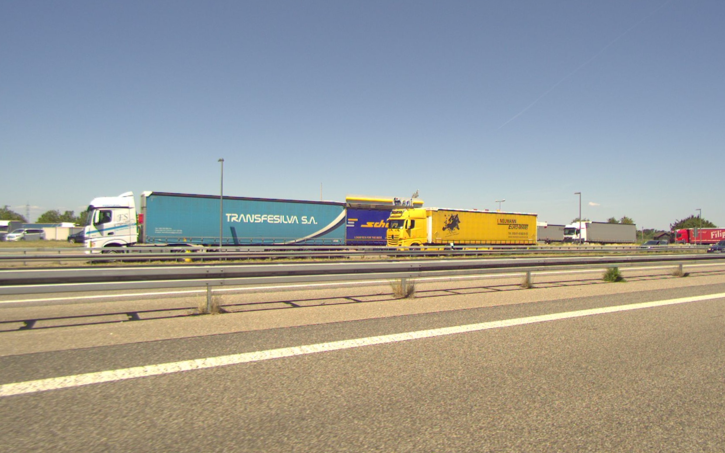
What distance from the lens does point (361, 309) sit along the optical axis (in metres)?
7.31

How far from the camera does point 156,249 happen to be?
2356cm

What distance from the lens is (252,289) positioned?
9.62 metres

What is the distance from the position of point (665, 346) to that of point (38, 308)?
9.39 metres

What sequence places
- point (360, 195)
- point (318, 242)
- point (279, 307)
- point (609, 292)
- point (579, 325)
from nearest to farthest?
point (579, 325)
point (279, 307)
point (609, 292)
point (318, 242)
point (360, 195)

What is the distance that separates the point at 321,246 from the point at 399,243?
5816 millimetres

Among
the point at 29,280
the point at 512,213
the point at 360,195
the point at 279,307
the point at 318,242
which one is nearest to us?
the point at 29,280

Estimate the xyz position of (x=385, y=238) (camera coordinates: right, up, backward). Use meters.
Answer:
(1.91, -1.02, -36.60)

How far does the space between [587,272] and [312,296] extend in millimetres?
10456

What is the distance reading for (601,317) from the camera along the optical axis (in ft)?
23.6

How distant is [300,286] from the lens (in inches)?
399

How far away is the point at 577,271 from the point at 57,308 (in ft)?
48.4

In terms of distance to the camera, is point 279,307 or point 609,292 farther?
point 609,292

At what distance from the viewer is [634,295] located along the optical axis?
954 cm

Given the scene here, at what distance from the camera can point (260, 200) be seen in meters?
29.3

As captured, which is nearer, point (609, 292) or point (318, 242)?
point (609, 292)

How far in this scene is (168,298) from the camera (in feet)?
27.1

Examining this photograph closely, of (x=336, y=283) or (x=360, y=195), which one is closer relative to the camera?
(x=336, y=283)

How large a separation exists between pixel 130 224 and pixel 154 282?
21563 millimetres

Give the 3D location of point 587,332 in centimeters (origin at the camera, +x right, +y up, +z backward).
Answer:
(316, -143, -601)

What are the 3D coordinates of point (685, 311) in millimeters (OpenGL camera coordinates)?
(5861, -1471, -7753)

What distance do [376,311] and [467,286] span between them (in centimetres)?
408

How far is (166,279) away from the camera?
6590mm
